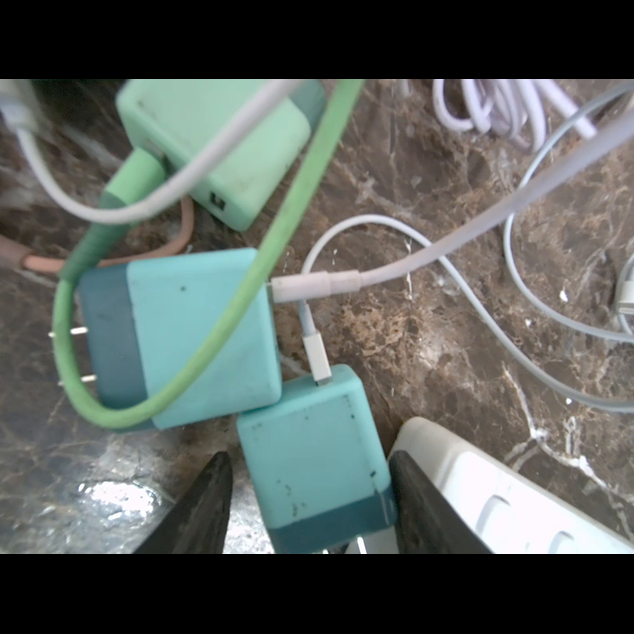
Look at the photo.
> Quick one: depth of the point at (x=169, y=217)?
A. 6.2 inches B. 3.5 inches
B
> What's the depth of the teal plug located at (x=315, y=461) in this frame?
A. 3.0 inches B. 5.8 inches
A
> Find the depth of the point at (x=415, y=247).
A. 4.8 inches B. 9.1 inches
A
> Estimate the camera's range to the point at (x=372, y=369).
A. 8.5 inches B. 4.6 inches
B
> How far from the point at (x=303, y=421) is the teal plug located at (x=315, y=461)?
0.4 inches
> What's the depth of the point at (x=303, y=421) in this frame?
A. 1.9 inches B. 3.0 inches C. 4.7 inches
B
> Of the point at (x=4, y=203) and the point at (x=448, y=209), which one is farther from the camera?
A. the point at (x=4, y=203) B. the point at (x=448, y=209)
B
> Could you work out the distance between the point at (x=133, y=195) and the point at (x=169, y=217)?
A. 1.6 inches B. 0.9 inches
B
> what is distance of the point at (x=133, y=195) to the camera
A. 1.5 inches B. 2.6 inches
B
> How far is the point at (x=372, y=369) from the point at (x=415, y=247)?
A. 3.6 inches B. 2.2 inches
B
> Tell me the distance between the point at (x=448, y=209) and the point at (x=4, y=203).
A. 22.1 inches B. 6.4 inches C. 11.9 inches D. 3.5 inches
B
